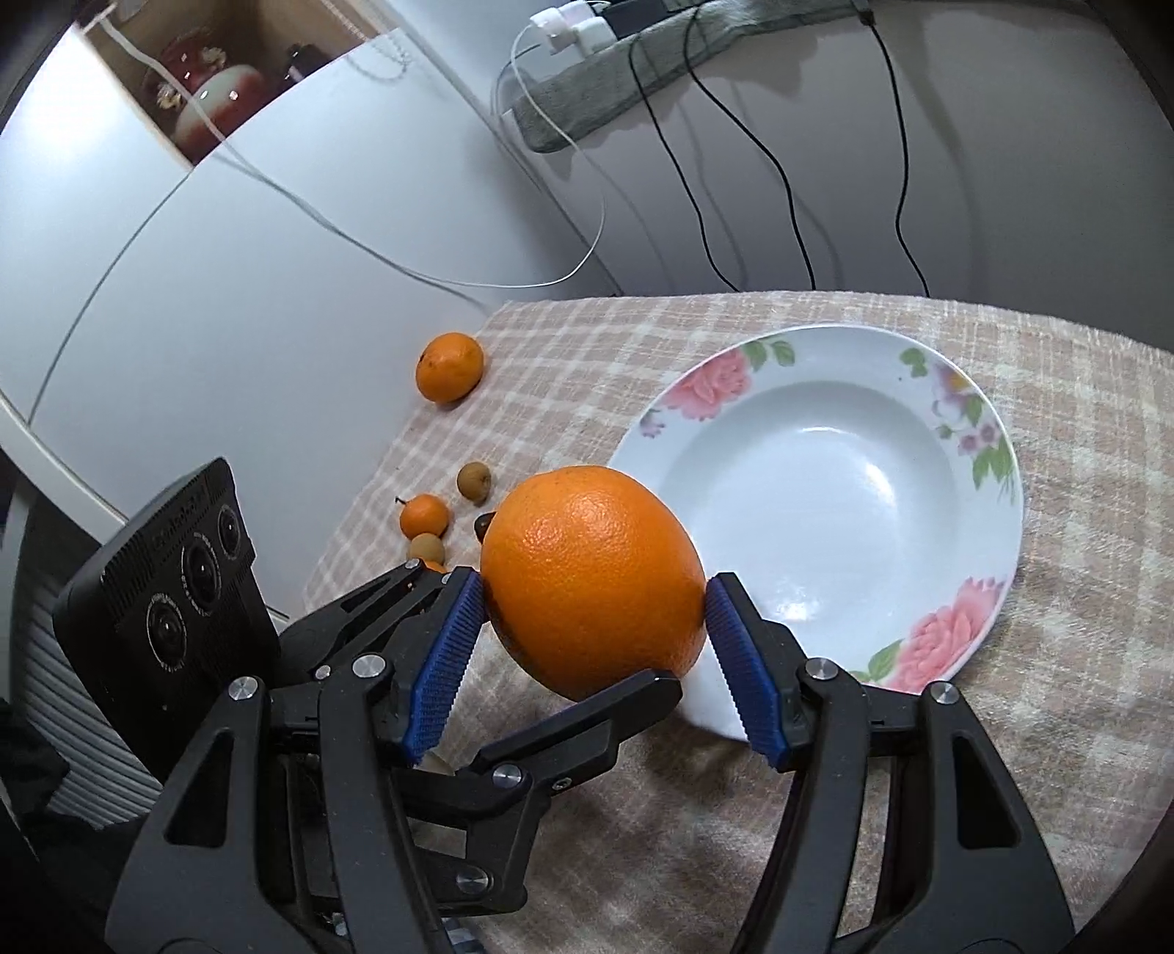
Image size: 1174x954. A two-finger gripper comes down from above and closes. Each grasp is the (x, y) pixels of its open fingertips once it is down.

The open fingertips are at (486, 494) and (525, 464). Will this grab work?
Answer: No

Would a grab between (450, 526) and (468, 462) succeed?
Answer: No

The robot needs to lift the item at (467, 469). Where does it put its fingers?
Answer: [[461, 500], [497, 470]]

